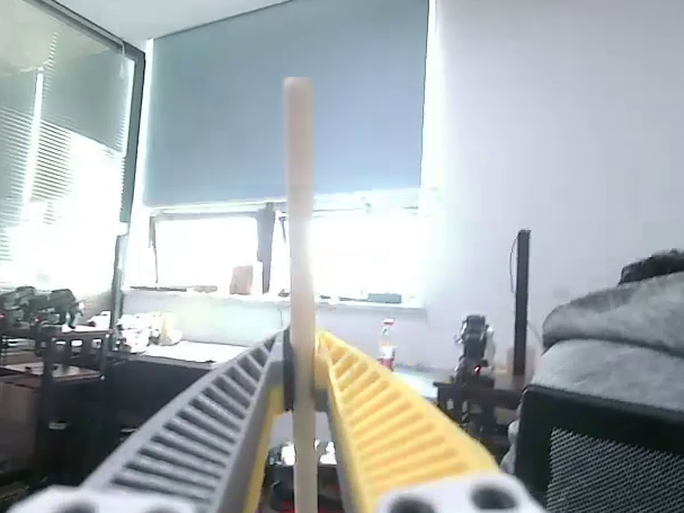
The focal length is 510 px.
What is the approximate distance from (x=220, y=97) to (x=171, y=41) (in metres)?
0.500

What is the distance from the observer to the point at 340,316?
2.259 m

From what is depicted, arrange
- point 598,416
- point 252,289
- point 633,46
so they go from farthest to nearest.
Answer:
point 252,289, point 633,46, point 598,416

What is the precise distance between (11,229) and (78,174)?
0.435m

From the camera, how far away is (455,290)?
206.2 centimetres

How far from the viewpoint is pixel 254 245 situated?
2430mm

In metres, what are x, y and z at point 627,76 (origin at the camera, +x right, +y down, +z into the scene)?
(1.016, -0.644, 1.859)

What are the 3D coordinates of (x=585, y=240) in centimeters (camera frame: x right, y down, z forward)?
(87.7, -5.7, 188.5)

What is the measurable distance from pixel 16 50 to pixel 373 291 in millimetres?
1951

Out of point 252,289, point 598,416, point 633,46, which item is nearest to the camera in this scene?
point 598,416

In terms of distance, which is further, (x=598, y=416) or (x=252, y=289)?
(x=252, y=289)

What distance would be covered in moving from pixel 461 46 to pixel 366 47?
411 millimetres

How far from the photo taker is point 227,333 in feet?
7.962

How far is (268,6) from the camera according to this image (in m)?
2.503

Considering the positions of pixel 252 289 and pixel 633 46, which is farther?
pixel 252 289

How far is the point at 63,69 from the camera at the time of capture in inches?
97.10

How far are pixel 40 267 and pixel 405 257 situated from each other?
164.8 cm

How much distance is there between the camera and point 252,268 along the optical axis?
2.419 metres

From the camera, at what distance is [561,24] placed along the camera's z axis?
1943mm

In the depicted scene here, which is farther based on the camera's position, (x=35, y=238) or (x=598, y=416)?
(x=35, y=238)

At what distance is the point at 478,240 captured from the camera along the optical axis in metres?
2.033

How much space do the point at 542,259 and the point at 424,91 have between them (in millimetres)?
828

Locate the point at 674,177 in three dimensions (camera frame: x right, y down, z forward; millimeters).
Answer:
(1134, -270, 1788)
